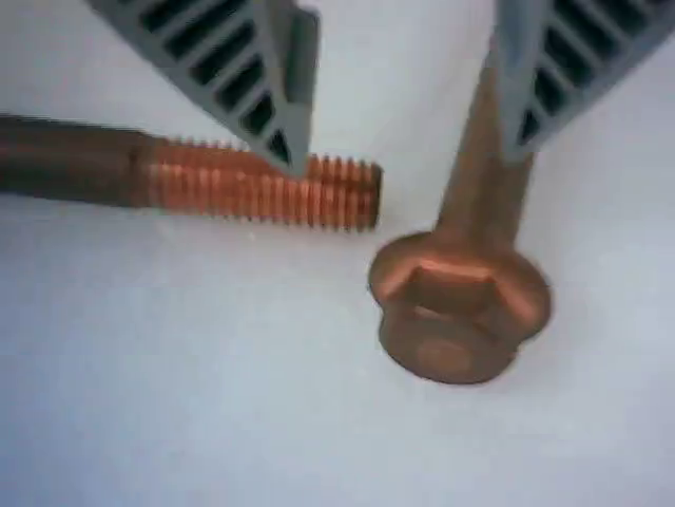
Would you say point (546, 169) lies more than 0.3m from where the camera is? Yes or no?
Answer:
no
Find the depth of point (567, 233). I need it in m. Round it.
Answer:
0.14m
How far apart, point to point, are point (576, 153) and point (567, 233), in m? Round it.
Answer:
0.02m
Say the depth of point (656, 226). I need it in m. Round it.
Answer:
0.14m
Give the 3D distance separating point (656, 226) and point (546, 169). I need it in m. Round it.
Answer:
0.04m
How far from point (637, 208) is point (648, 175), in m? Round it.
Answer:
0.01m
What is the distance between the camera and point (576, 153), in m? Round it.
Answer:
0.13m
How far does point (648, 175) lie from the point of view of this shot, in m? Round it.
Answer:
0.13m
